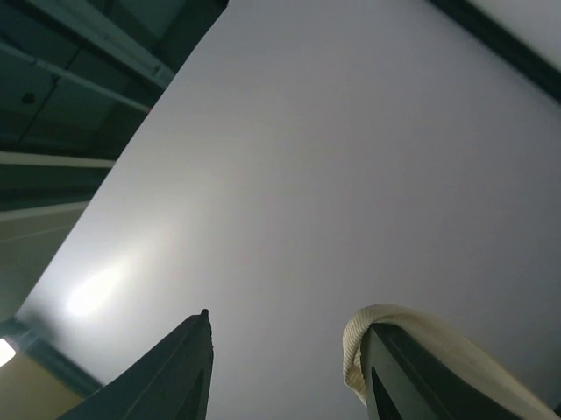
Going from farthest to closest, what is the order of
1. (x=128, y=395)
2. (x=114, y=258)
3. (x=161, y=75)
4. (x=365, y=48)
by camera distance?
(x=161, y=75) → (x=114, y=258) → (x=365, y=48) → (x=128, y=395)

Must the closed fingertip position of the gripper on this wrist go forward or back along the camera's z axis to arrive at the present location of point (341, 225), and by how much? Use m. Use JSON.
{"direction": "forward", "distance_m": 0.566}

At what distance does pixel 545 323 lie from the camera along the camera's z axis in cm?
65.3

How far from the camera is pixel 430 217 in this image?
65.2 centimetres

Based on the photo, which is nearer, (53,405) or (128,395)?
(128,395)

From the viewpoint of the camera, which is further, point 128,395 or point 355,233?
point 355,233

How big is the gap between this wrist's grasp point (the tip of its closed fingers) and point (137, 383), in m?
0.047

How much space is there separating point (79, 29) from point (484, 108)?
3.026 m

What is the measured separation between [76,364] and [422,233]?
2.545 ft

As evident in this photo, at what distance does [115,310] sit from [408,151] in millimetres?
667

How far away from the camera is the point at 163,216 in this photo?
67.6 centimetres

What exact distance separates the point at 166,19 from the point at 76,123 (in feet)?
3.817

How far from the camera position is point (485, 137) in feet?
2.067

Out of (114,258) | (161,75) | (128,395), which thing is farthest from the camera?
(161,75)

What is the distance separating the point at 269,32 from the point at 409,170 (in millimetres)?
363

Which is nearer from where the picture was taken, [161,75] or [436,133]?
[436,133]

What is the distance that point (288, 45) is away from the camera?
625mm

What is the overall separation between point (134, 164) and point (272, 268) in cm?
33.7

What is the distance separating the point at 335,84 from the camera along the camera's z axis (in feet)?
2.069

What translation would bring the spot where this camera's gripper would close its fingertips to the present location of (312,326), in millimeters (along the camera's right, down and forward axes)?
(68, 199, 591)

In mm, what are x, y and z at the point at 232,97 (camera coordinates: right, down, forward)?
(-83, -212, 640)

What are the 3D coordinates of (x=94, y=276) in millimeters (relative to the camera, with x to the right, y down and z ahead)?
(-376, 136, 700)

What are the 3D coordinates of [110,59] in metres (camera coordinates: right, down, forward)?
(-1.407, -1.291, 2.879)

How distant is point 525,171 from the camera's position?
630 mm

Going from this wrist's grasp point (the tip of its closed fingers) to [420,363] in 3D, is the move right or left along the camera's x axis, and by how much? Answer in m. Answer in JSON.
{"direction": "right", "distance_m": 0.024}

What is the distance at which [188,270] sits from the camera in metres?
0.688

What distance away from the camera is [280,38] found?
24.55 inches
